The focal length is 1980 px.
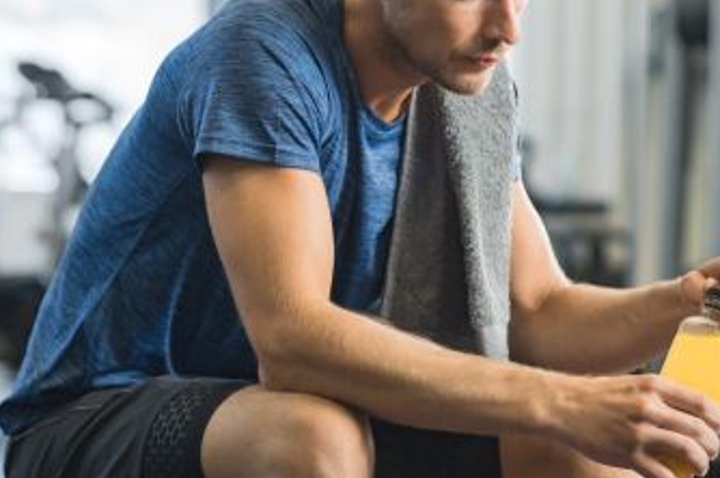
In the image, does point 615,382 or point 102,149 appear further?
point 102,149

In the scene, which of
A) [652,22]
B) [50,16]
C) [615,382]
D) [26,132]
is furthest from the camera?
[50,16]

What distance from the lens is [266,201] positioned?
1549 millimetres

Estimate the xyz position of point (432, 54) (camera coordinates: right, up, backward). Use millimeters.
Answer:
(59, 151, -1619)

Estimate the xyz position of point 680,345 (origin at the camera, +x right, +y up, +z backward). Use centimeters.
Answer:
(25, -8, -158)

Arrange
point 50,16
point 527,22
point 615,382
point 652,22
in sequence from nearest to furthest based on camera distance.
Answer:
point 615,382
point 652,22
point 527,22
point 50,16

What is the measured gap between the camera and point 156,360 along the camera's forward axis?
176 centimetres

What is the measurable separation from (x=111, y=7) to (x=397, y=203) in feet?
21.8

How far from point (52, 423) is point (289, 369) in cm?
30

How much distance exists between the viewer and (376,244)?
1.76 metres

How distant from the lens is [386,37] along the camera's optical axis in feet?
5.49

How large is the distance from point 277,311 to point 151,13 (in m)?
6.74

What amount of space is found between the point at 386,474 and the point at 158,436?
0.63 feet

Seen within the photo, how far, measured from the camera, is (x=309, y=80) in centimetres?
162

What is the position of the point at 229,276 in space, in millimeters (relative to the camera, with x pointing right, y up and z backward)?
(-104, -30, -1576)

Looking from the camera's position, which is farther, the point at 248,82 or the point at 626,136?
the point at 626,136

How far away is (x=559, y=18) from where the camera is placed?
695 cm

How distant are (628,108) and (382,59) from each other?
3.77 metres

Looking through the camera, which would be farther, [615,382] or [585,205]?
[585,205]

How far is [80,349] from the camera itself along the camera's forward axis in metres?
1.75

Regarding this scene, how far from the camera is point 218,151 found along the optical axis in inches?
61.2

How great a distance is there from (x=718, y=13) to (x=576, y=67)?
3.03 m

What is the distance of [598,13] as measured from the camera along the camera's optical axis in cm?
672
